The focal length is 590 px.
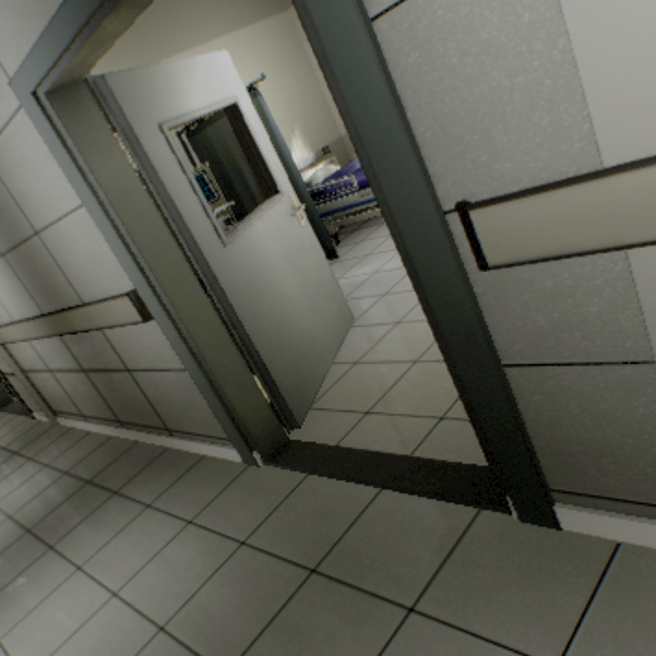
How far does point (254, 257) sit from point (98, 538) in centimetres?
187

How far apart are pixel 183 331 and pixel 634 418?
2.06 m

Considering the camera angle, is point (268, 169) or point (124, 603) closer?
point (124, 603)

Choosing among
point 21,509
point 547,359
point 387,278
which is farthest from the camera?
point 387,278

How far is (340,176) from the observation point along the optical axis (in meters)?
7.10

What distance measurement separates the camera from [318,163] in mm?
7883

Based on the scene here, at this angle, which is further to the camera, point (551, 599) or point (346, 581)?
point (346, 581)

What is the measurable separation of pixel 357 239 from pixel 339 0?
5.61 m

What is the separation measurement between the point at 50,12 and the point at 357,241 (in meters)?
4.95

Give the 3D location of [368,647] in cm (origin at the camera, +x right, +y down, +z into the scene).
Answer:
(13, 104, 185)

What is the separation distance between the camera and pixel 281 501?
2.82 metres

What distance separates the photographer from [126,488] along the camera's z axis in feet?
12.3

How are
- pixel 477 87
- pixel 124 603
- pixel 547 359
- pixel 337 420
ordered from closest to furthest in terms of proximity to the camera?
pixel 477 87 → pixel 547 359 → pixel 124 603 → pixel 337 420

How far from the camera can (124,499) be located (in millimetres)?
3606

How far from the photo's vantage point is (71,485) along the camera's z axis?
4.23m

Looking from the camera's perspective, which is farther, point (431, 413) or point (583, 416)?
point (431, 413)

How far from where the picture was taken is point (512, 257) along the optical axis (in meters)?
1.51

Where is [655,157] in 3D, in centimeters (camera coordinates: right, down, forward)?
(62, -32, 120)

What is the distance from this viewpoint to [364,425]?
10.3ft

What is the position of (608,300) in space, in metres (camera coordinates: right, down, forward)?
(0.67, -0.06, 1.46)

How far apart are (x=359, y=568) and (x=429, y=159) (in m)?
1.49

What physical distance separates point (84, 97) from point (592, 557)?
2.70m

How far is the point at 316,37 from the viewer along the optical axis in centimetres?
157
